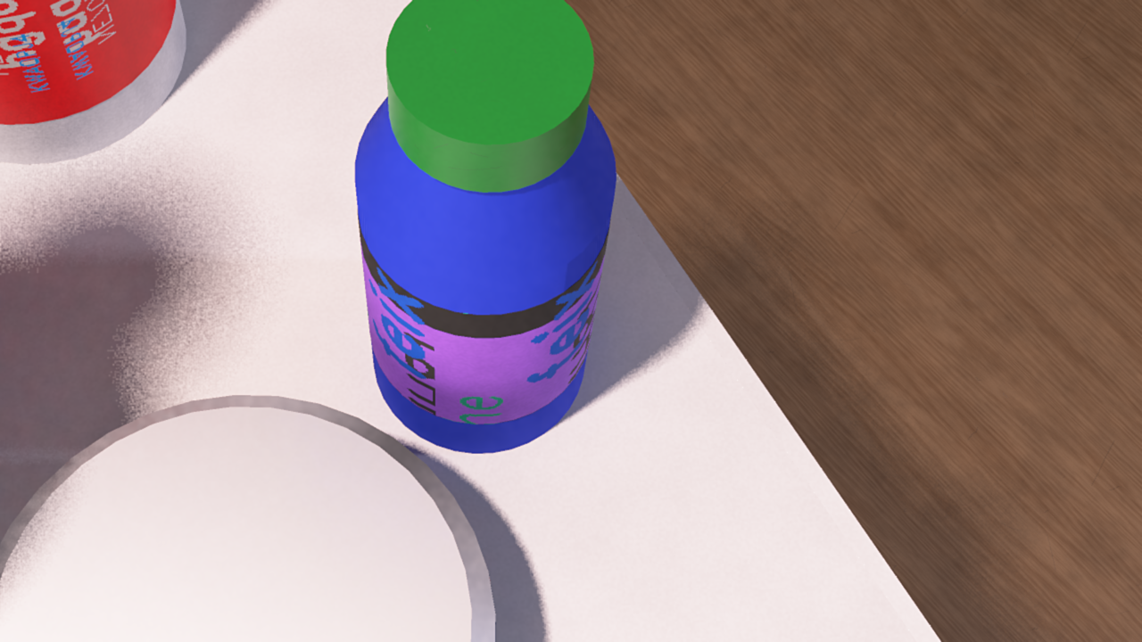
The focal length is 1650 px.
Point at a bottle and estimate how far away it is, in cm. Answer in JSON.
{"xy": [484, 219], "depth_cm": 24.7}
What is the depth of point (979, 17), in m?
2.025
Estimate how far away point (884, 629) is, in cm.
30.8
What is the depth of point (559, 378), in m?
0.301
